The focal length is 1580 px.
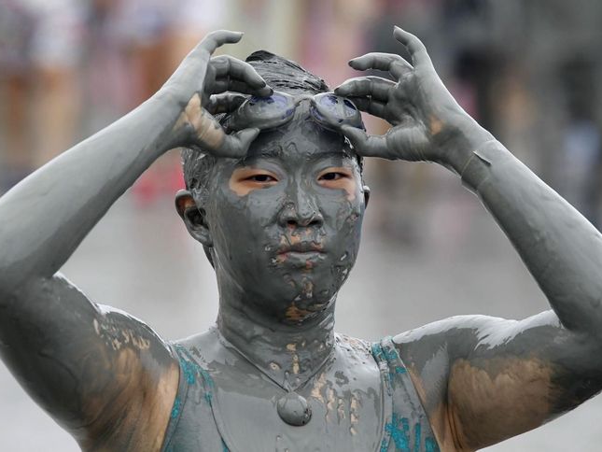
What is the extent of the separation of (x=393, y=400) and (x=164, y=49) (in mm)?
10453

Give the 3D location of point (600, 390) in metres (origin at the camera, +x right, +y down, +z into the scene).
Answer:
(0.65, 0.36, 3.42)

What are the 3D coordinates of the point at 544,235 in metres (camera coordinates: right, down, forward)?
(0.52, 0.02, 3.37)

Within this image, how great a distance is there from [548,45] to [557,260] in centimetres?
894

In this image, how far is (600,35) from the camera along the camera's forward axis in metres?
11.7

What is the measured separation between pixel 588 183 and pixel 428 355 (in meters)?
8.43

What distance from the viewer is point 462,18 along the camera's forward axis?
44.0ft

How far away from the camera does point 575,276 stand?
334cm

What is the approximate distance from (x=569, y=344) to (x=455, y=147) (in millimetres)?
495

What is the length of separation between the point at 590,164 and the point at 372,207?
90.7 inches

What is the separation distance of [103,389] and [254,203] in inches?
20.3

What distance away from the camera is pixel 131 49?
14.6 m

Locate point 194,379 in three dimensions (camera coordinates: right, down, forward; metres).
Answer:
(-0.23, 0.34, 3.48)

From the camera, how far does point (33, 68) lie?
14195 mm

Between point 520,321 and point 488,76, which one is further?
point 488,76

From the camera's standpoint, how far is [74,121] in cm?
1436

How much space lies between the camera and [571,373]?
3.36m

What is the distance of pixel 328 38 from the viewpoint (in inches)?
553

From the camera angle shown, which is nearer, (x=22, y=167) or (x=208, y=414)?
(x=208, y=414)

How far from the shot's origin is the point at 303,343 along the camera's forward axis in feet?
11.7

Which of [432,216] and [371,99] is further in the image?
[432,216]
